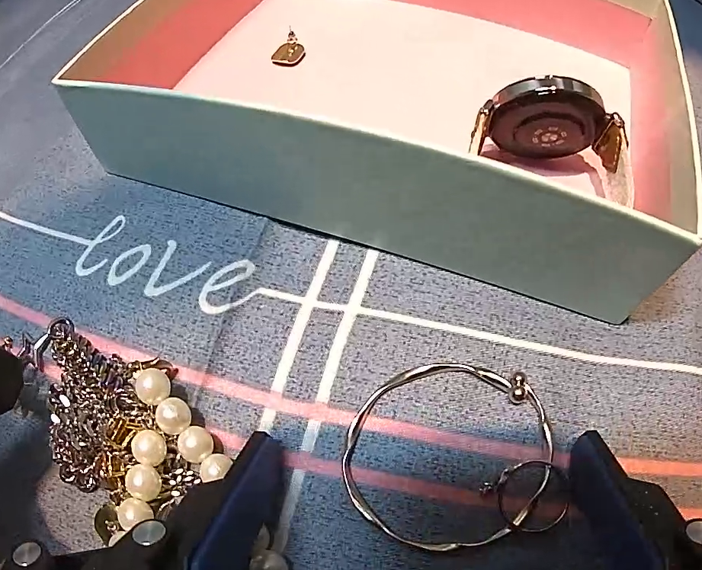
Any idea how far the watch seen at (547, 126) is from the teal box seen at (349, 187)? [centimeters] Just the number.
6.7
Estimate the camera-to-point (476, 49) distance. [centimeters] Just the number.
18.7
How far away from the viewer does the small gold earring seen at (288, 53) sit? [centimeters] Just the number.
18.9
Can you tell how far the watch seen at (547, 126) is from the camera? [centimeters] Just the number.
13.2
